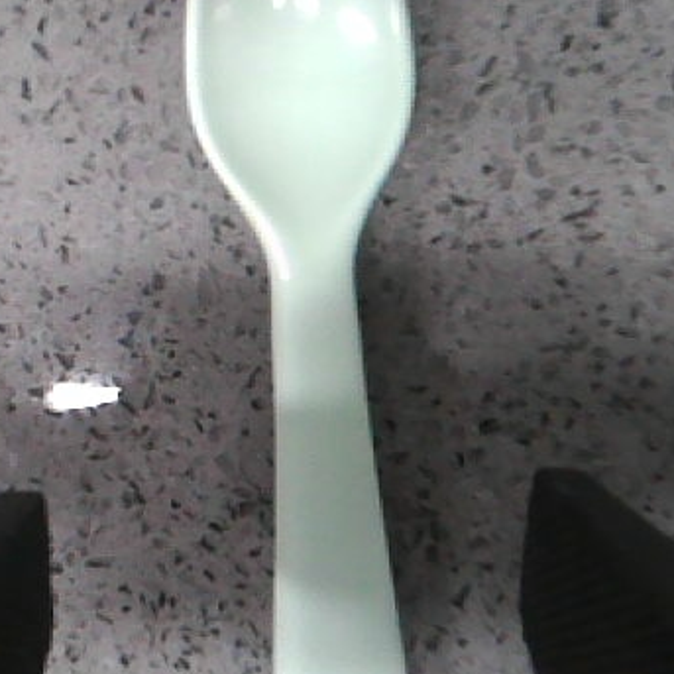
**What's the offset between my fingertips and the spoon, per axis of my own frame? (in metres)**
0.003 m right / 0.059 m up / 0.043 m forward

